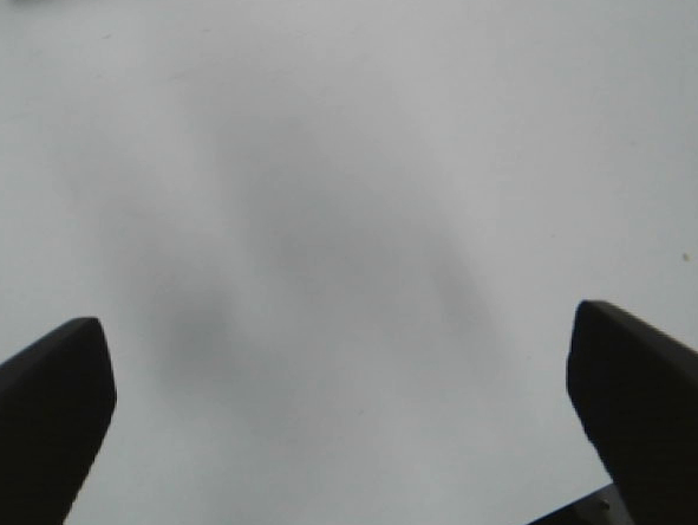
[request] For pixel (684,154) and pixel (154,125), which is farther from the camera?
1. pixel (154,125)
2. pixel (684,154)
[reply] 2
[request] Tell me how far into the scene pixel (470,179) sits, measured from the camera.
1. 29.9 cm
2. 19.1 cm
3. 12.2 cm
[reply] 1
[request] Is it pixel (644,409) or pixel (541,277) that's farther from the camera?
1. pixel (644,409)
2. pixel (541,277)
[reply] 2
[request] At what distance from the camera does pixel (509,310) appear?
1. 47.8 cm
2. 18.2 cm
3. 11.3 cm
4. 29.5 cm
[reply] 4
[request] How far off is pixel (210,140) from whoever took this picture?
1. 28.0 cm
2. 59.1 cm
[reply] 1
